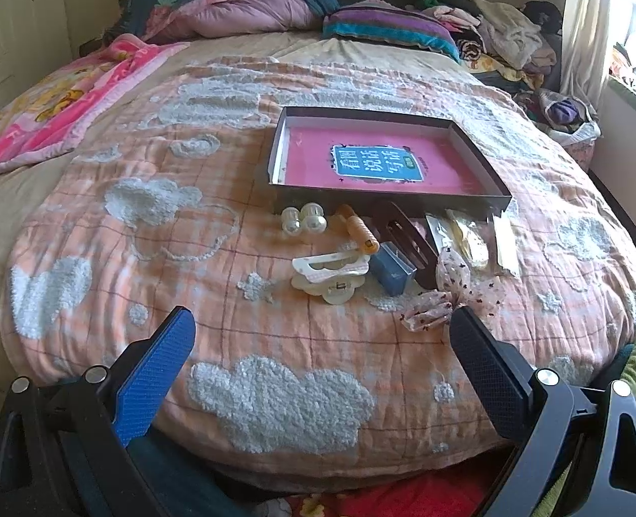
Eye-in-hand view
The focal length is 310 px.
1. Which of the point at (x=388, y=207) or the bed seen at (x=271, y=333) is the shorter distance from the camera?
It's the bed seen at (x=271, y=333).
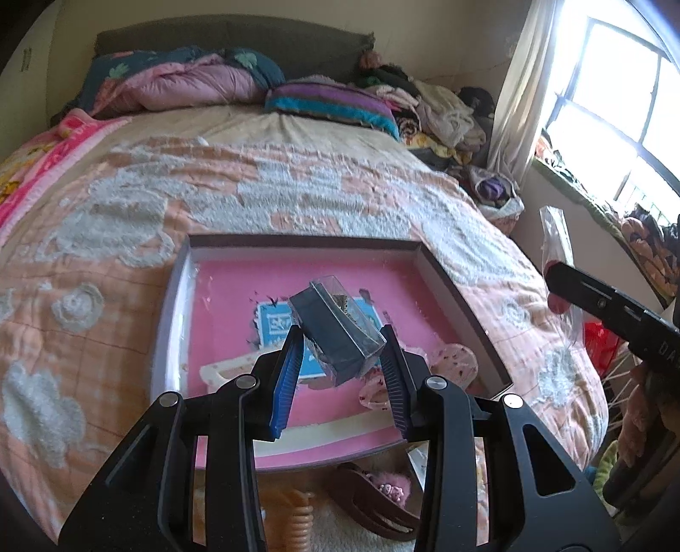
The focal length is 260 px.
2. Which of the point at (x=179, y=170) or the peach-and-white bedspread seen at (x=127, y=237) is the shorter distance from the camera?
It's the peach-and-white bedspread seen at (x=127, y=237).
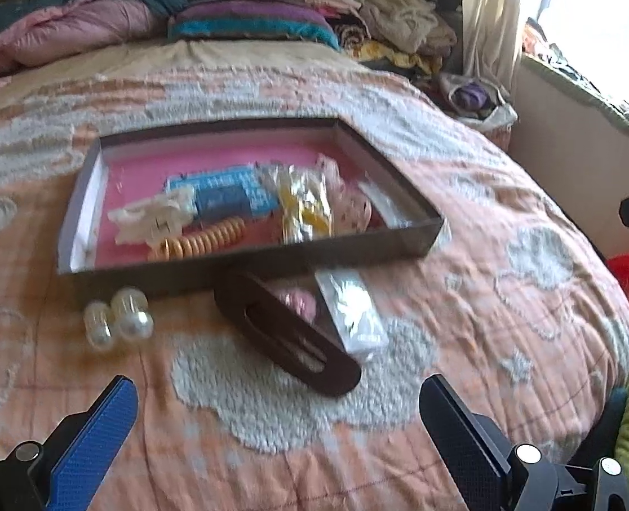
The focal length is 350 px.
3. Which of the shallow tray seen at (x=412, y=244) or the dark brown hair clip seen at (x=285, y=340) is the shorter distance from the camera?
It's the dark brown hair clip.
